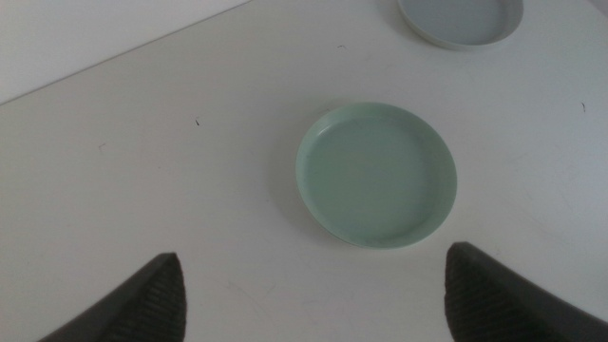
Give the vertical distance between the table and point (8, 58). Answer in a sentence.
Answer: It's 6.6 centimetres up.
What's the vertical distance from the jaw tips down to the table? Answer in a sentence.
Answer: I'd estimate 34.2 centimetres.
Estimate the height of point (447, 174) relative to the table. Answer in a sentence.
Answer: Its height is 1.9 centimetres.
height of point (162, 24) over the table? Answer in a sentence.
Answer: It's 2.8 centimetres up.
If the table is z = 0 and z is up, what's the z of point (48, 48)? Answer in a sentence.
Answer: Its height is 5.7 centimetres.
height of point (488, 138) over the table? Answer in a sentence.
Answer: Its height is 0.0 centimetres.
